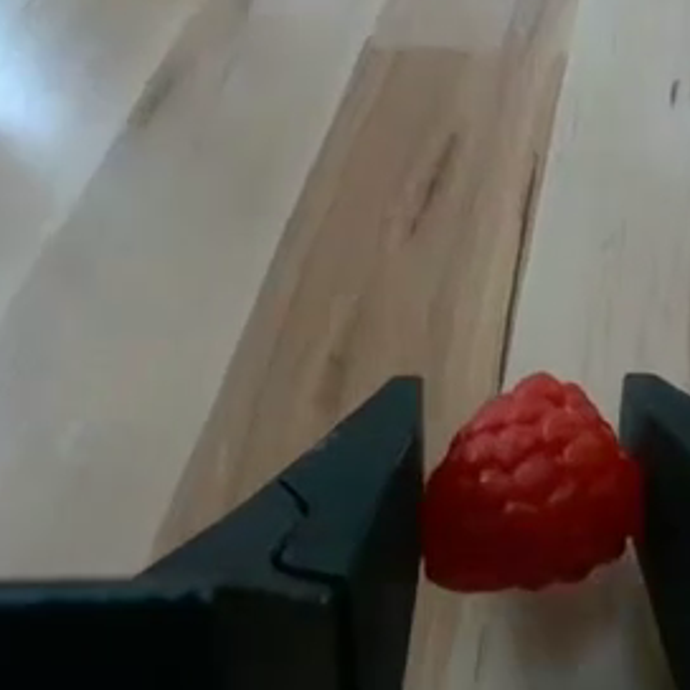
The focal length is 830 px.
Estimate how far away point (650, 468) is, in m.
0.090
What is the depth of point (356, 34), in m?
0.183
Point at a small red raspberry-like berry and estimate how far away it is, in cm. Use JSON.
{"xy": [531, 483], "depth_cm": 9.1}
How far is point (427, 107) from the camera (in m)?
0.166
